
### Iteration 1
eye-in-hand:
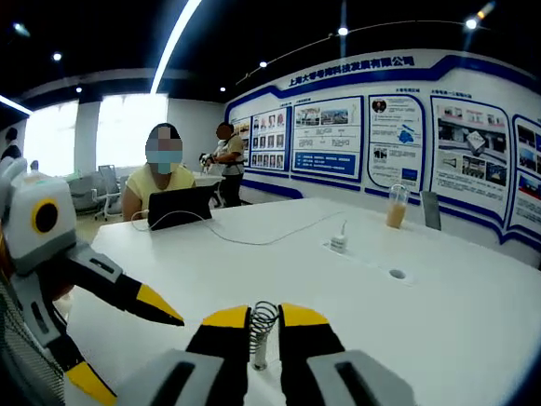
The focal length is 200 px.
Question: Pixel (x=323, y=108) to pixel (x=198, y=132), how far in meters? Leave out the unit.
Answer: 3.16

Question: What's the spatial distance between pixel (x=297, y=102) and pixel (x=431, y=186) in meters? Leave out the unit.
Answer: 2.21

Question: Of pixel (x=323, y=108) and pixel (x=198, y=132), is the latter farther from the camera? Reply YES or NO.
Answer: YES.

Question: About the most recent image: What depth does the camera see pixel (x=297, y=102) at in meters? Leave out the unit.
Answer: 2.73

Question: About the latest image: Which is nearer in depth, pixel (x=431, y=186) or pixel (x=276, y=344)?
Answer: pixel (x=276, y=344)


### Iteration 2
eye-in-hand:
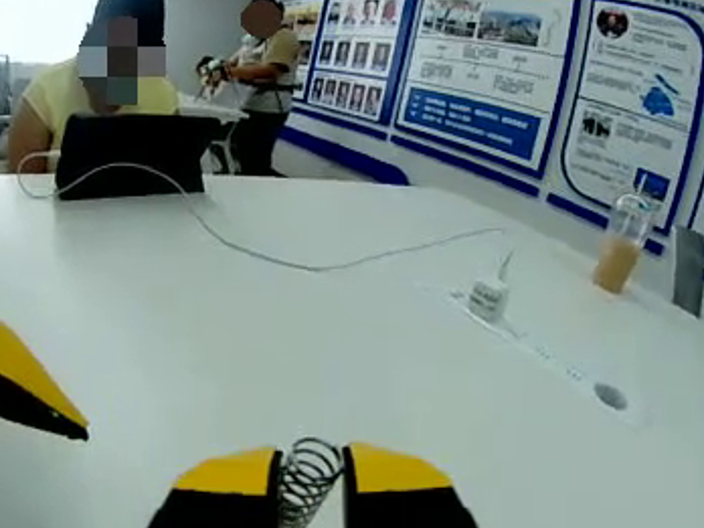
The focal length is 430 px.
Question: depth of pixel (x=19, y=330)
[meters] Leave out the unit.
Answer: 0.23


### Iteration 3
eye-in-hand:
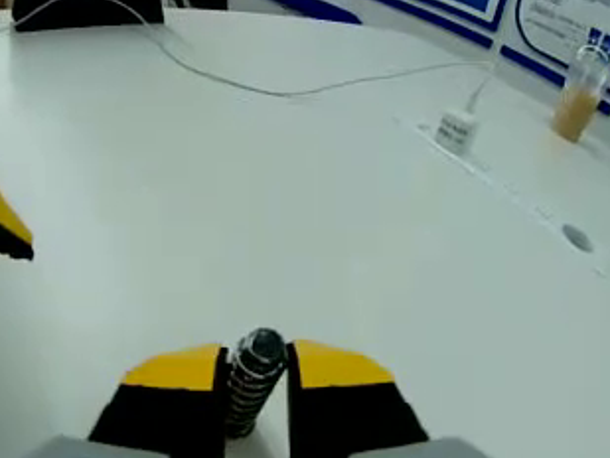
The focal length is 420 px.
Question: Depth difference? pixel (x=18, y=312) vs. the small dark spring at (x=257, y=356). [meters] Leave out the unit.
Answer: 0.03

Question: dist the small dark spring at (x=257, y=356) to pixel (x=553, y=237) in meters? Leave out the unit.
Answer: 0.33

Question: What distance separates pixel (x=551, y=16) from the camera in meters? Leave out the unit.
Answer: 1.60

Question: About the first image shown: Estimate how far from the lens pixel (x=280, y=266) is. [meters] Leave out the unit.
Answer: 0.39

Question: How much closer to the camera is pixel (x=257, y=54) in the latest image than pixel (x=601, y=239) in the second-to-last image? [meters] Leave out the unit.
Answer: 1.35

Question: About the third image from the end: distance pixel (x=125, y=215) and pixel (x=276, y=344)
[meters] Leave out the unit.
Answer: 0.88

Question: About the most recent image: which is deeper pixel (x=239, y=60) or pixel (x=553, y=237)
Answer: pixel (x=239, y=60)

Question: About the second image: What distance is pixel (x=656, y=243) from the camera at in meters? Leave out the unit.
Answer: 1.63

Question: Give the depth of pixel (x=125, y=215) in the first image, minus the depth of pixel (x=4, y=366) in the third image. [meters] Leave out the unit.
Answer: 0.61

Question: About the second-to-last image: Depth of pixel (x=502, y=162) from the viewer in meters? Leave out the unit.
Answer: 2.27

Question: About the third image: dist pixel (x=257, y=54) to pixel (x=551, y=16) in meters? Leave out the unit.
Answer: 1.86

